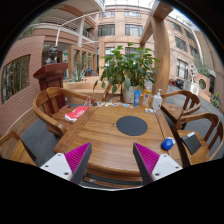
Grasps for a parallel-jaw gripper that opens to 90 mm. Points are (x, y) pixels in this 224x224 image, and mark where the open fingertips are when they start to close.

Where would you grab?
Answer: [[163, 140], [172, 148]]

